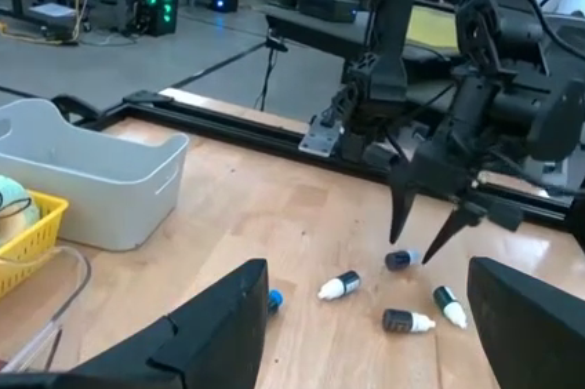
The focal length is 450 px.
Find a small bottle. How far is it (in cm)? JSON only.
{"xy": [341, 286], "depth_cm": 44.1}
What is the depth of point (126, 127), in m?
0.680
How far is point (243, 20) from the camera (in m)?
5.536
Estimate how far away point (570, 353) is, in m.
0.068
